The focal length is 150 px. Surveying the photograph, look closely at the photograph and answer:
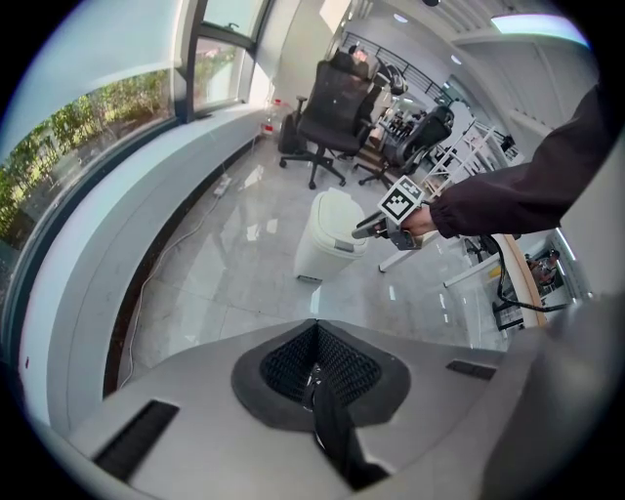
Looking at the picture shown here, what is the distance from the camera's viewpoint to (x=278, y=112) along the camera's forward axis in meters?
1.149

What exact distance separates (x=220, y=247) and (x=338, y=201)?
638 mm

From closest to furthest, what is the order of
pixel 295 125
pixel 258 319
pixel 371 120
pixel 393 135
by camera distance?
pixel 258 319 < pixel 295 125 < pixel 393 135 < pixel 371 120

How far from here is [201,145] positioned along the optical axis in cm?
61.3

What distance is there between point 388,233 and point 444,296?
1432 millimetres

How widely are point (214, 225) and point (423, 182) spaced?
3806 millimetres

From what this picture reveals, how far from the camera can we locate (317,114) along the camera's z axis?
1.040 metres

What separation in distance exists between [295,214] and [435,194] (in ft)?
10.268

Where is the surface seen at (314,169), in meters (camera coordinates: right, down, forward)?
(0.010, -0.703, 1.214)

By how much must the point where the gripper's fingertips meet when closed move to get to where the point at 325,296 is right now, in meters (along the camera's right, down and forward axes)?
(0.056, 0.204, 0.657)

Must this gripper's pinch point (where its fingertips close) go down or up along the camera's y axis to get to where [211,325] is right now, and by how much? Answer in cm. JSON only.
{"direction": "down", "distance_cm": 27.9}

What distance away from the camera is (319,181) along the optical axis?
1322 mm

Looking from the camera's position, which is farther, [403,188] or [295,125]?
[295,125]

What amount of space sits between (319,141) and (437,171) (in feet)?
11.180

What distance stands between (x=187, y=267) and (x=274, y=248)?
47.1 centimetres

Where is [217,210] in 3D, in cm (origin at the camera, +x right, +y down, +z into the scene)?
(-60.2, -23.8, 80.9)

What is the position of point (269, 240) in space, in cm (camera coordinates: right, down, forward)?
(-25.8, -4.5, 82.6)

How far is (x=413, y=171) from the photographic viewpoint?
1300 mm

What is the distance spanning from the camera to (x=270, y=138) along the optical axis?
134.7 cm

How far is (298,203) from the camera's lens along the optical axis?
106.3 centimetres

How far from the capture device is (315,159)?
1233 millimetres

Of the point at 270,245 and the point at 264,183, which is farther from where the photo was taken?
the point at 264,183

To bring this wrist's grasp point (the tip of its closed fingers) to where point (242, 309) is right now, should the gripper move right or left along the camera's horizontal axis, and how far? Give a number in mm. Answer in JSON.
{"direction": "left", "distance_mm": 330}

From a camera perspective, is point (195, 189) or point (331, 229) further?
point (195, 189)

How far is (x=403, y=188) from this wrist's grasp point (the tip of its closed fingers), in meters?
0.293

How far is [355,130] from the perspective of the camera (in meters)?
1.120

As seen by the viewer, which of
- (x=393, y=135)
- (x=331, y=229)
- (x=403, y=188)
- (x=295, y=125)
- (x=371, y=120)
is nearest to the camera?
(x=403, y=188)
